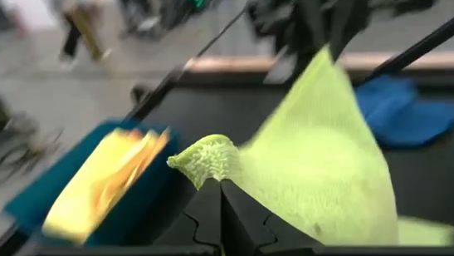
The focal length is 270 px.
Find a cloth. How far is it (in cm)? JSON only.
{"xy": [407, 120], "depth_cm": 43.5}
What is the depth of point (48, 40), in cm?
476.0
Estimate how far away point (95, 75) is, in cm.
342.9
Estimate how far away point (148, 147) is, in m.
0.430
